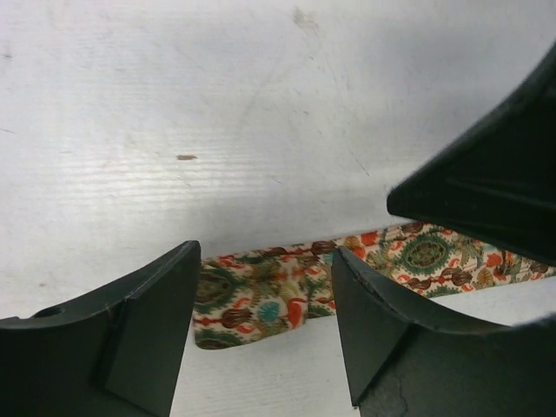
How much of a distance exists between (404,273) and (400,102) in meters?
0.13

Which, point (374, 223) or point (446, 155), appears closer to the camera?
point (446, 155)

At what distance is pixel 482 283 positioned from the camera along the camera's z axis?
10.66 inches

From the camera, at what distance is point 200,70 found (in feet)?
0.76

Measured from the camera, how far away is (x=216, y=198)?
0.775 ft

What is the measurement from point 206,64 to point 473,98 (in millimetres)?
209

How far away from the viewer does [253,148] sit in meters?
0.24

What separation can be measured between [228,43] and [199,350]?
0.702 ft

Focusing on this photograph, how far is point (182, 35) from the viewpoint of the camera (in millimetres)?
228

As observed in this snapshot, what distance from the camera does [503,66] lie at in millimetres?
273

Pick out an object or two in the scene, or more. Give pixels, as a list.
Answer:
- tie (261,300)

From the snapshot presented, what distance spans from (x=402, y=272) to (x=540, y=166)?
14.1 centimetres

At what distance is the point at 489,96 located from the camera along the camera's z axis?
27.1 centimetres

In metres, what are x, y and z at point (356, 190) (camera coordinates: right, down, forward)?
(0.060, -0.016, 0.254)

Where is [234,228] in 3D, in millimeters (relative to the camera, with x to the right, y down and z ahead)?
(-29, 11, 239)

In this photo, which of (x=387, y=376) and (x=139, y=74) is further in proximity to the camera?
(x=139, y=74)

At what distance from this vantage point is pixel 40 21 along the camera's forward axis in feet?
0.70

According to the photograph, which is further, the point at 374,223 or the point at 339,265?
the point at 374,223
